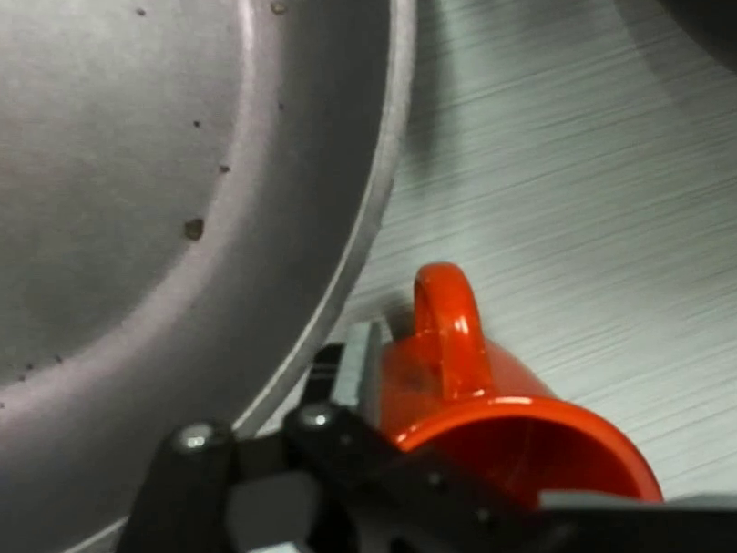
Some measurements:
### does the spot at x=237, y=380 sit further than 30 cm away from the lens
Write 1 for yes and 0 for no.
0

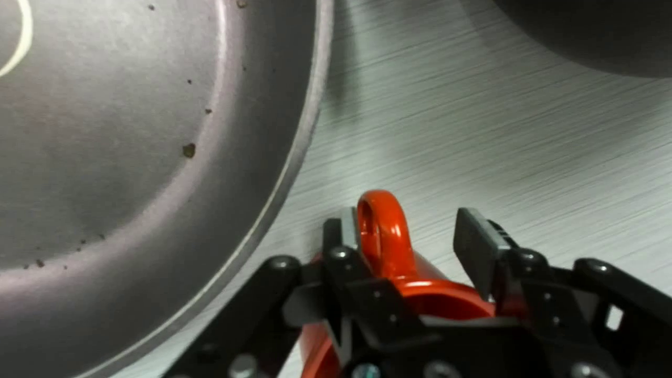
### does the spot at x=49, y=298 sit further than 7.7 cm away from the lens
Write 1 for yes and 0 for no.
1

